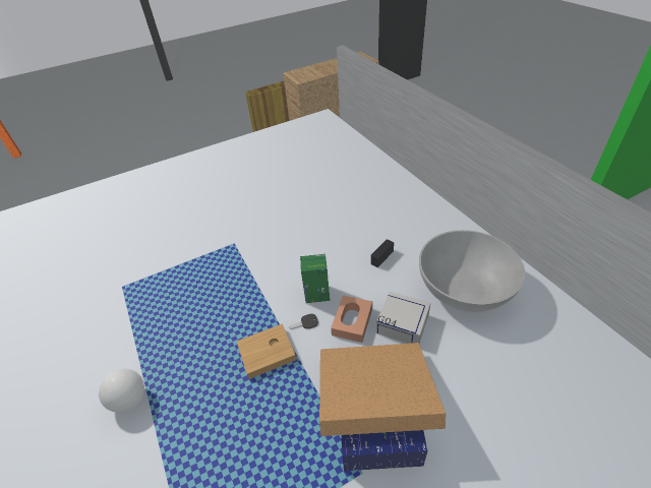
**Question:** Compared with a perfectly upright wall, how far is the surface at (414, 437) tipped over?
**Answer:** 90°

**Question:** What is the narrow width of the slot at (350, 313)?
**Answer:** 2.5 centimeters

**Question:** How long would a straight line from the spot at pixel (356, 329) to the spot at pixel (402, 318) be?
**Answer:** 7.1 centimeters

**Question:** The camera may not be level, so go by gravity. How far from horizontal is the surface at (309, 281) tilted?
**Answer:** 90°

